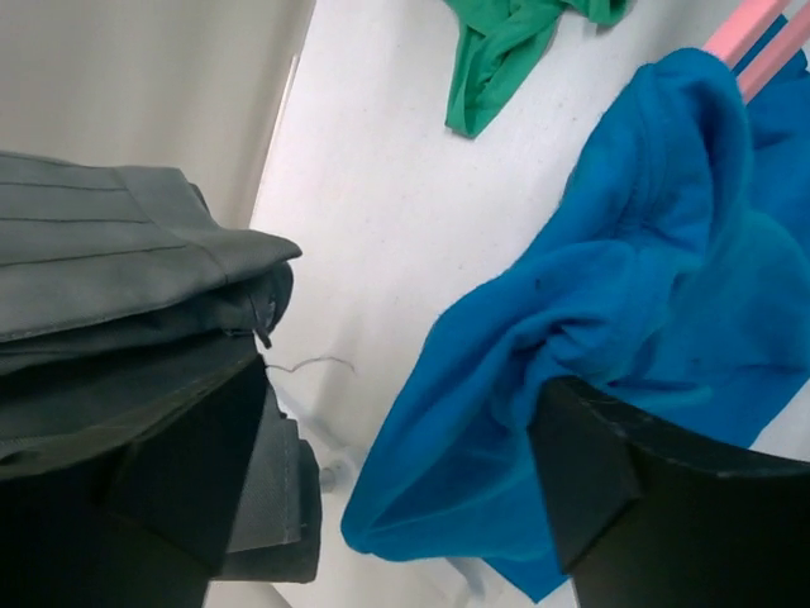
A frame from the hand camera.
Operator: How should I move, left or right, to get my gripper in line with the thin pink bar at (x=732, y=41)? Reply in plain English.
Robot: To line up with the thin pink bar at (x=732, y=41), the gripper must shift right.
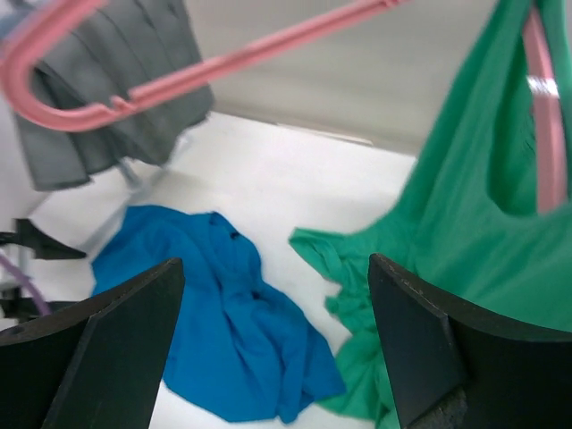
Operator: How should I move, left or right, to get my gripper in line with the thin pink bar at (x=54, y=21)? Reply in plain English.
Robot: To line up with the thin pink bar at (x=54, y=21), the gripper must shift left.
